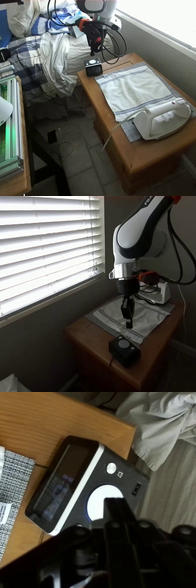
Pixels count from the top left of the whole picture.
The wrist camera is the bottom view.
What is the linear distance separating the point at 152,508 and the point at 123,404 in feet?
0.834

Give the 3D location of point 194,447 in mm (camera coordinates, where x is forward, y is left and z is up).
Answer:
(542, -198, 88)

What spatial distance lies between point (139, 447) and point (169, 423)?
0.258ft

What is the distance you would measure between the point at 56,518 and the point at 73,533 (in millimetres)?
109

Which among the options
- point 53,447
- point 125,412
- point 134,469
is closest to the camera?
point 134,469

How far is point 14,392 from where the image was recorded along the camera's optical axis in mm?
243

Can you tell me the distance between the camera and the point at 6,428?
0.244 metres

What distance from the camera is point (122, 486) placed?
9.45 inches

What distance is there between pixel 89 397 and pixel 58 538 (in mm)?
892

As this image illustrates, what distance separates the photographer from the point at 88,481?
0.222m

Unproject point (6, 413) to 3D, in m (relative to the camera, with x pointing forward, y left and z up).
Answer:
(0.242, 0.092, 0.077)

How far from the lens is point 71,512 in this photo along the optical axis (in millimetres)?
223

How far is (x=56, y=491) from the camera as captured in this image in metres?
0.235

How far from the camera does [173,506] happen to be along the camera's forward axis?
56.1cm

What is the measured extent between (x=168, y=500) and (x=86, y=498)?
38.8 cm

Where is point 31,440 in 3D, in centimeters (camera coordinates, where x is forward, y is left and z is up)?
(25.8, 7.0, 5.3)

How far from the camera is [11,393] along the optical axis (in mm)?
242

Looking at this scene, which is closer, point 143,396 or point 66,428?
point 66,428

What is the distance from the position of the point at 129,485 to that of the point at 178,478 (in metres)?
0.352

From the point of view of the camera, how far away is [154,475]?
0.623 meters

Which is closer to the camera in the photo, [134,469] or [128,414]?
[134,469]

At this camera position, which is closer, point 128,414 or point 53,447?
point 53,447

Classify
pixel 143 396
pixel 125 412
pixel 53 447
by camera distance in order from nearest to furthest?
pixel 53 447 → pixel 143 396 → pixel 125 412
